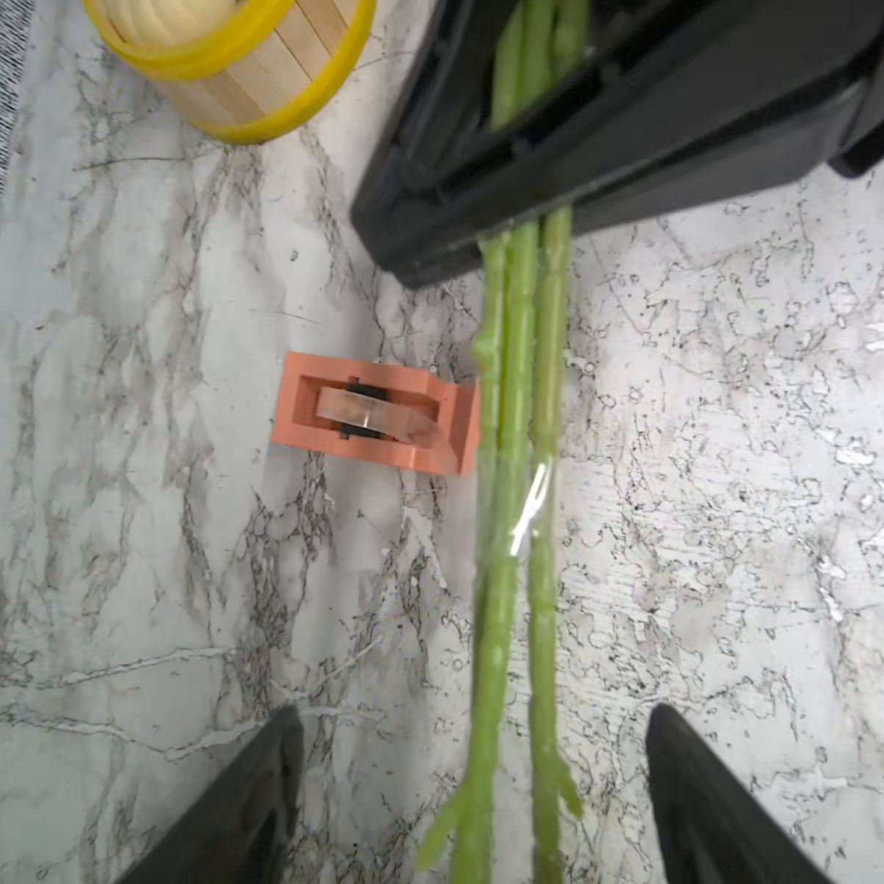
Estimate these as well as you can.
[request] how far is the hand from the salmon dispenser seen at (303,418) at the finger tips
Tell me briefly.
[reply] From the end effector fingertips to the salmon dispenser seen at (303,418) it is 17 cm.
